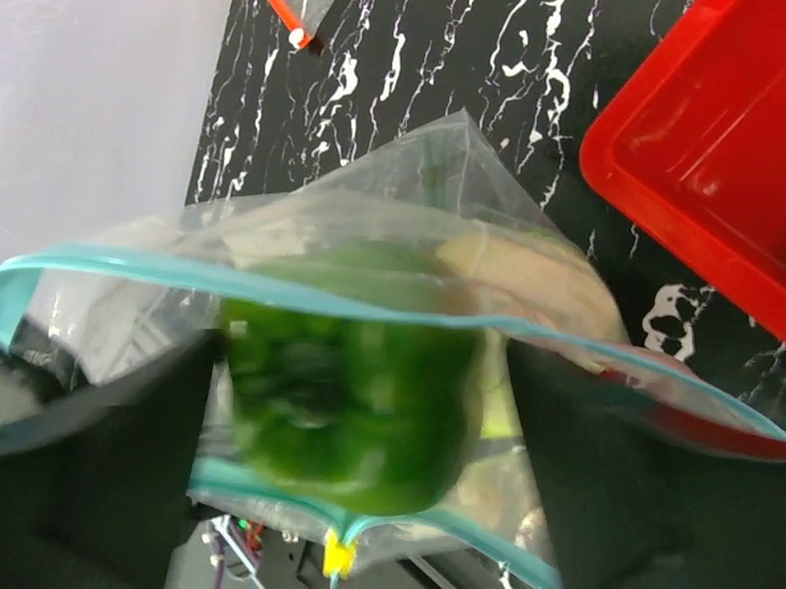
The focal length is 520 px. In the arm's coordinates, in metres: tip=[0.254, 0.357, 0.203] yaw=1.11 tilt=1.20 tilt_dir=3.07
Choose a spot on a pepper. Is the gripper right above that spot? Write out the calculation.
Pepper: at (349, 403)
Spot straight below the gripper: (606, 353)
Error right in the picture ≈ 0.014 m (as if seen from straight overhead; perspective puts the point's pixel left of the landing spot)
Error up in the picture ≈ -0.015 m
Picture right, in the arm's axes = (cos(yaw), sin(yaw)) = (cos(1.11), sin(1.11)) = (0.445, 0.896)
Picture up, in the arm's axes = (-sin(yaw), cos(yaw)) = (-0.896, 0.445)
Move = error right * picture right + error up * picture up = 0.014 * (0.445, 0.896) + (-0.015) * (-0.896, 0.445) = (0.020, 0.006) m
Goal = tip + move = (0.254, 0.357) + (0.020, 0.006) = (0.274, 0.363) m
Distance to move = sqrt(0.020^2 + 0.006^2) = 0.021 m
Lined up (within 0.02 m)? 0.021 >= 0.02, so no
